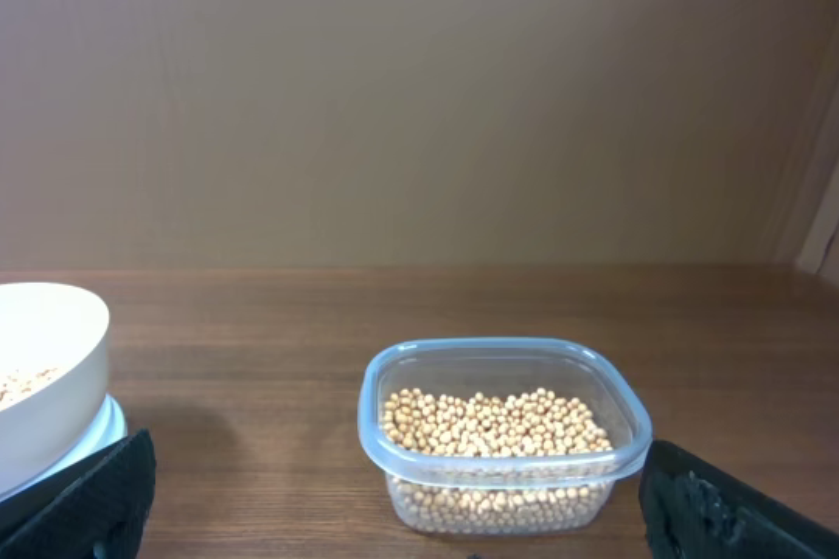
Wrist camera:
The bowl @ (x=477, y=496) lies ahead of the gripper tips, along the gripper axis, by 12.2 centimeters.
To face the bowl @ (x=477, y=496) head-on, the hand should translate 4.1 centimeters to the right and 14.3 centimeters down.
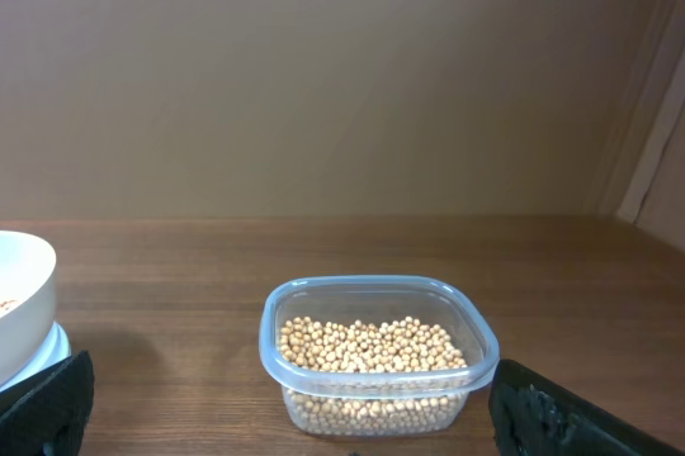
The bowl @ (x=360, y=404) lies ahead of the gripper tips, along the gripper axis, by 12.1 centimeters.
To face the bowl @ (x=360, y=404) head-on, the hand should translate 4.3 centimeters to the right and 14.2 centimeters down.
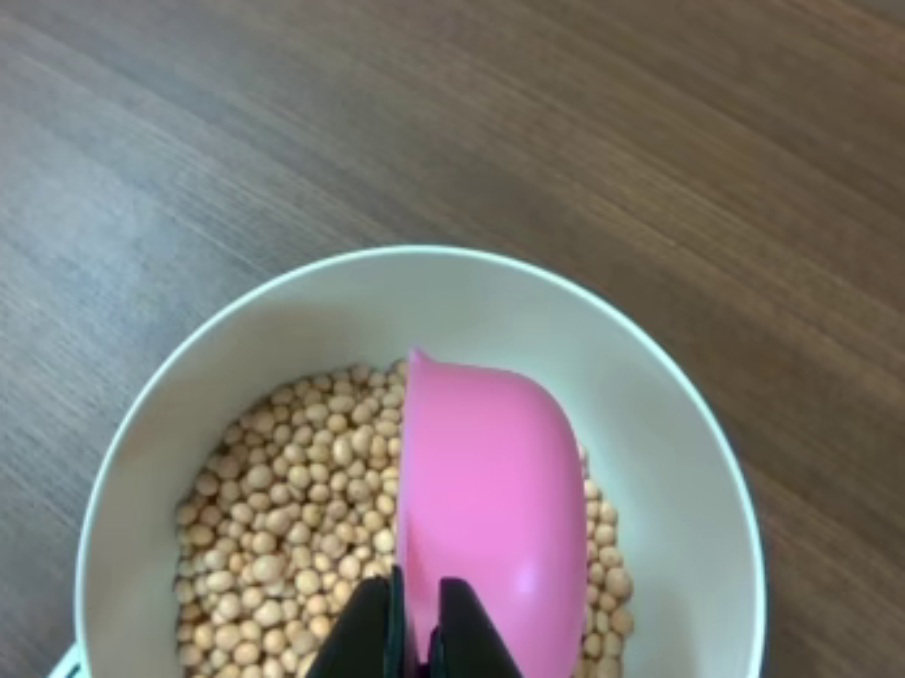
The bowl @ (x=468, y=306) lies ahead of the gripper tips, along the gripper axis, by 16.0 centimeters.
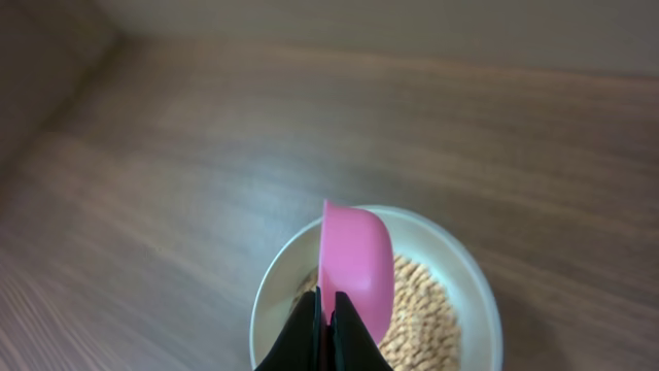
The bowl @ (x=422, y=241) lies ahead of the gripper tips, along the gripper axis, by 14.4 centimeters.
